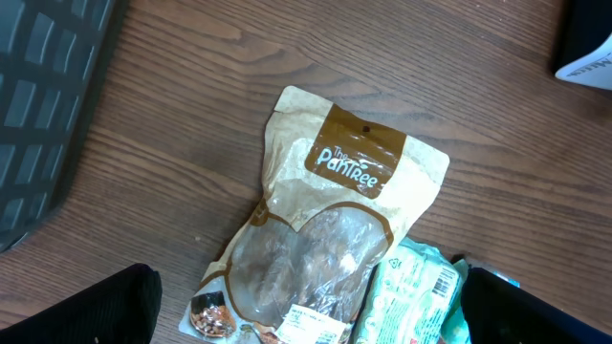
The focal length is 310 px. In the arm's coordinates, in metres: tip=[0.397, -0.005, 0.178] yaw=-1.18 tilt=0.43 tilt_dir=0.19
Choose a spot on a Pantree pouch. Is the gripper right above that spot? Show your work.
Pantree pouch: at (354, 176)
Where the gripper would land: (287, 209)
Error right in the image ≈ 0.054 m
Error up in the image ≈ 0.025 m
Image right, in the arm's axes = (cos(yaw), sin(yaw)) = (cos(-1.18), sin(-1.18)) = (0.381, -0.925)
Image up, in the arm's axes = (-sin(yaw), cos(yaw)) = (0.925, 0.381)
Move = error right × image right + error up × image up = 0.054 × (0.381, -0.925) + 0.025 × (0.925, 0.381) = (0.044, -0.040) m
Goal = tip + move = (0.397, -0.005) + (0.044, -0.040) = (0.441, -0.045) m
Length of the move = √(0.044² + (-0.040)²) = 0.059 m
Lined up (within 0.02 m)? 0.059 ≥ 0.02, so no
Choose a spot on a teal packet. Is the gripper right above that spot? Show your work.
Teal packet: at (415, 283)
Where the gripper would land: (287, 209)
Error right in the image ≈ 0.113 m
Error up in the image ≈ -0.068 m
Image right, in the arm's axes = (cos(yaw), sin(yaw)) = (cos(-1.18), sin(-1.18)) = (0.381, -0.925)
Image up, in the arm's axes = (-sin(yaw), cos(yaw)) = (0.925, 0.381)
Move = error right × image right + error up × image up = 0.113 × (0.381, -0.925) + (-0.068) × (0.925, 0.381) = (-0.020, -0.130) m
Goal = tip + move = (0.397, -0.005) + (-0.020, -0.130) = (0.377, -0.135) m
Length of the move = √((-0.020)² + (-0.130)²) = 0.132 m
Lined up (within 0.02 m)? 0.132 ≥ 0.02, so no
